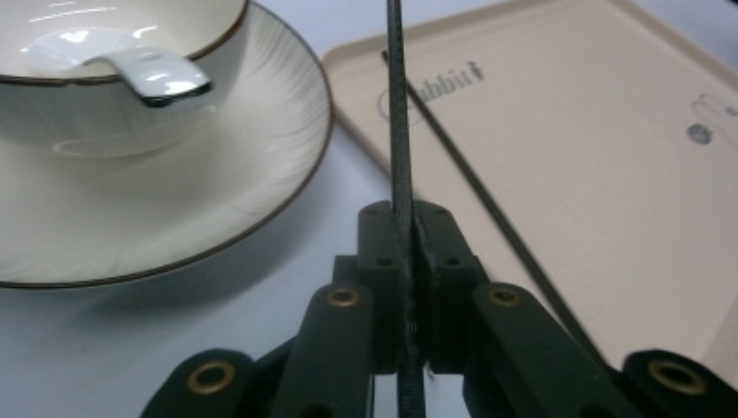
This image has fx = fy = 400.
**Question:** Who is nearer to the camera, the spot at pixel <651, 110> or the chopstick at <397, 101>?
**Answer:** the chopstick at <397, 101>

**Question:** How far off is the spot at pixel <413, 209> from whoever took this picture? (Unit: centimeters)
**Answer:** 10.6 centimeters

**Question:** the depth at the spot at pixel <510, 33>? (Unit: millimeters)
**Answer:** 325 millimeters

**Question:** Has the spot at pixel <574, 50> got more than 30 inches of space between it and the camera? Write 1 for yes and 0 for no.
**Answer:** 0

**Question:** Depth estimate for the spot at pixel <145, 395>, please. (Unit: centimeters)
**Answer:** 13.1 centimeters

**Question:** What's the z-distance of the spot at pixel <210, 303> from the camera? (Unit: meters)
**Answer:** 0.153 meters

